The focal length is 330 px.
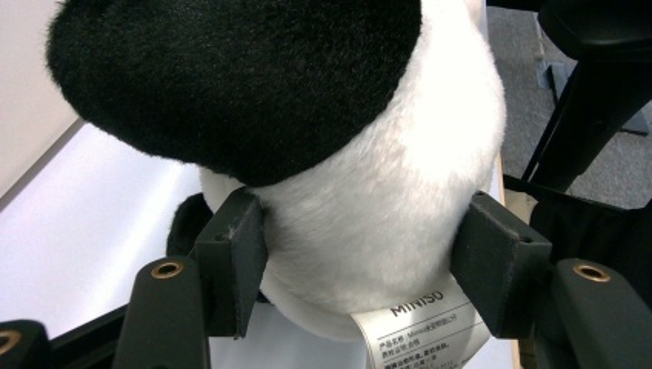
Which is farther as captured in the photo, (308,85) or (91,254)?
(91,254)

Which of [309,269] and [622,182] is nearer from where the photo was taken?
[309,269]

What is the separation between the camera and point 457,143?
0.077 metres

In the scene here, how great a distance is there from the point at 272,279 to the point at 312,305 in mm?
14

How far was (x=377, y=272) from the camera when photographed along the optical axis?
8.6cm

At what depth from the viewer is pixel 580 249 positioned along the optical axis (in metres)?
0.322

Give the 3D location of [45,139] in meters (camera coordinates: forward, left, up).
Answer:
(0.232, 0.197, 0.032)

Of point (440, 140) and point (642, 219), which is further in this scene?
point (642, 219)

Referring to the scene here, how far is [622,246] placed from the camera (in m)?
0.305

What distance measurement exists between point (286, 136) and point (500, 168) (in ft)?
0.735

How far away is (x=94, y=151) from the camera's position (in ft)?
0.811

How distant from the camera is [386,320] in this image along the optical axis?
0.291 feet

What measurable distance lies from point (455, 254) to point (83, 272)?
216 millimetres

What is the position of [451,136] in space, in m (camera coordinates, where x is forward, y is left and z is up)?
(0.077, -0.029, 0.011)

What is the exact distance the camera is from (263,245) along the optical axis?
0.086 m

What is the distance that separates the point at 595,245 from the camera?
1.051ft

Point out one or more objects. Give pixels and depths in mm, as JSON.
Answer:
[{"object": "sewn-in paper label", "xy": [419, 332], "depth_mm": 88}]

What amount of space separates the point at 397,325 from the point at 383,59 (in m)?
0.067
